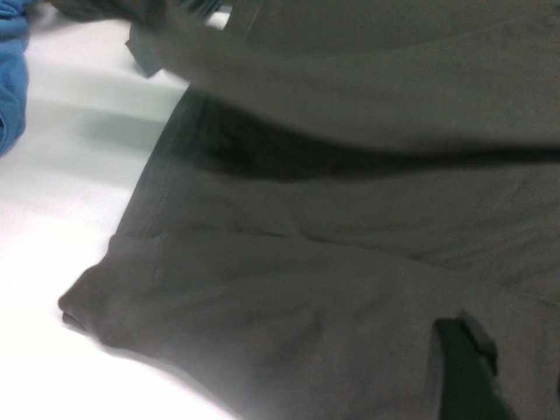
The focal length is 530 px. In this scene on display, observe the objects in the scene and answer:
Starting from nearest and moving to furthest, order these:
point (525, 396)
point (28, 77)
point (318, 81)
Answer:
point (525, 396) → point (318, 81) → point (28, 77)

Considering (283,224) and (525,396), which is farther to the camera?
(283,224)

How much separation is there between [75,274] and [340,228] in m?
0.238

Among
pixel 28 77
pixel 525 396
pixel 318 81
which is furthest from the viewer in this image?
pixel 28 77

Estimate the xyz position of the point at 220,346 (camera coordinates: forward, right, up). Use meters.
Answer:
(0.404, -0.045, -0.104)

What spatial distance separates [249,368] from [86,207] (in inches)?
9.04

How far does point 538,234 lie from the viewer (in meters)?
0.371

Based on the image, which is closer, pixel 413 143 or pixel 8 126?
pixel 413 143

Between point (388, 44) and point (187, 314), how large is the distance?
0.994 ft

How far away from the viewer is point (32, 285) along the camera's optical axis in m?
0.485

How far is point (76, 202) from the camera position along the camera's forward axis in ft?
1.686

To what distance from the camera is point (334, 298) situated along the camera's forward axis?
1.281ft

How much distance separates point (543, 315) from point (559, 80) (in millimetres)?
200

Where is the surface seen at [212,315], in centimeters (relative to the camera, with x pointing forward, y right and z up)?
(41.7, -5.2, -8.2)

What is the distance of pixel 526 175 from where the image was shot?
39.4 centimetres

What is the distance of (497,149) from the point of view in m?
0.412

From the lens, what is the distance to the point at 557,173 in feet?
1.271

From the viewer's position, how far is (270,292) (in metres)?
0.410

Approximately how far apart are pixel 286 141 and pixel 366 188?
9.1cm

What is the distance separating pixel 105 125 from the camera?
21.63 inches

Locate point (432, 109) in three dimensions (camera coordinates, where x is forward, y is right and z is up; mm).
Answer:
(446, 130, 86)

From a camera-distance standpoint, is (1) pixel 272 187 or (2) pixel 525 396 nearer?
(2) pixel 525 396

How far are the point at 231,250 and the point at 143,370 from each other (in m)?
0.114
